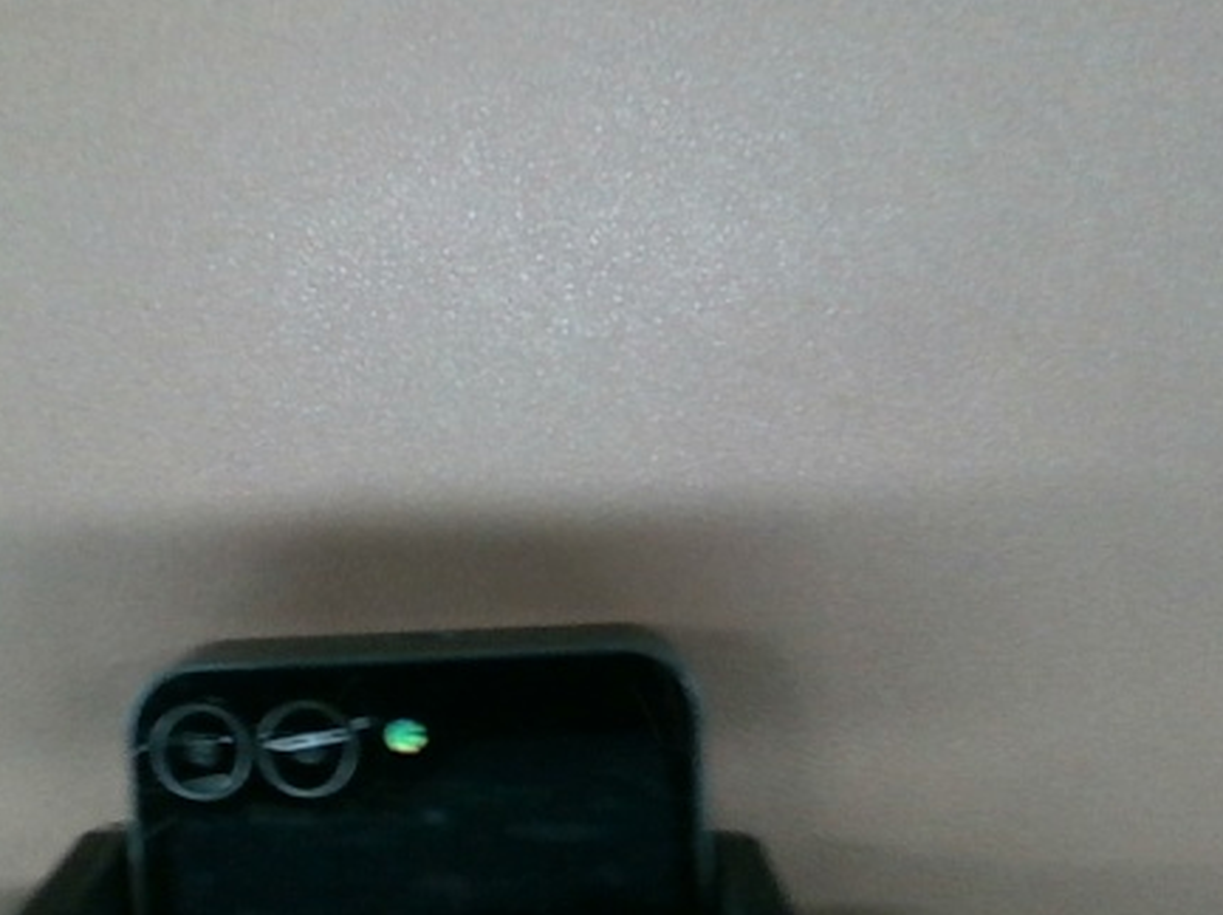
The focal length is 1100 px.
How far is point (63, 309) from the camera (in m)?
0.149
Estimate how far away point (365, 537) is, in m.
0.149
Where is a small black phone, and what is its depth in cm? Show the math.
Location: (425, 862)
Edges: (140, 890), (708, 870)
Size in pixels = sqrt((708 - 140)^2 + (890 - 870)^2) = 568 px
Real size ≈ 7.0 cm
Distance = focal length * real size / size in pixels = 1100 * 7.0 / 568 = 13.6 cm
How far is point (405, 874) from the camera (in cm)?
13.2
